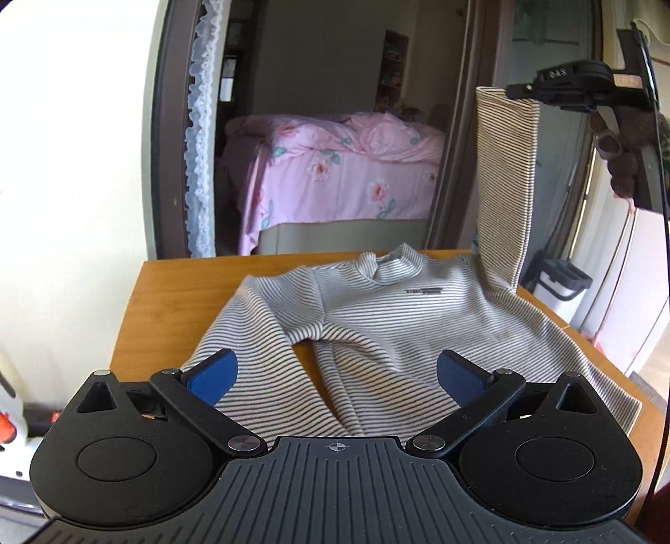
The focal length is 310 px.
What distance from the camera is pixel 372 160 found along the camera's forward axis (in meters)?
1.315

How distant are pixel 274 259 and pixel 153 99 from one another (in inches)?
15.01

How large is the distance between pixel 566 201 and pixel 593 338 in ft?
2.223

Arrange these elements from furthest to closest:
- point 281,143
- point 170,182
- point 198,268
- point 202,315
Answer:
point 281,143, point 170,182, point 198,268, point 202,315

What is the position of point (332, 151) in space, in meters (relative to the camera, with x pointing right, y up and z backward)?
(-0.021, 0.509, -1.227)

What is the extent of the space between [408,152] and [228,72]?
10.975 feet

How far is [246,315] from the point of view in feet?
0.924

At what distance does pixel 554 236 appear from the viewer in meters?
1.289

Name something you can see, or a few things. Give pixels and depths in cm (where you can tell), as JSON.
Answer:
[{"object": "lace curtain", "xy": [201, 159]}, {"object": "white wall", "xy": [75, 167]}, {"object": "wooden table", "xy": [176, 285], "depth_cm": 35.3}, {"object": "bin", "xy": [561, 285], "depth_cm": 95.4}, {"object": "grey-and-white striped long-sleeve shirt", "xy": [389, 317], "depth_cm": 30.6}]

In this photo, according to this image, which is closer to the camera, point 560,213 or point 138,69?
point 138,69

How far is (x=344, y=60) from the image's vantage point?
2.917 metres

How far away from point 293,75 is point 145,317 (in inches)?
131.59

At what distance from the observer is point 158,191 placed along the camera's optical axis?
51.9 cm

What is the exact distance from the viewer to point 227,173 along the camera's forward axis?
214.9 cm

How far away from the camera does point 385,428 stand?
0.205 m

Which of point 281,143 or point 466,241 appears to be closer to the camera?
point 466,241

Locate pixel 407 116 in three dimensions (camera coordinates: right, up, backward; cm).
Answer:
(83.7, 187.5, -332.7)

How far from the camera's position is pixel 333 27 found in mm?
2660
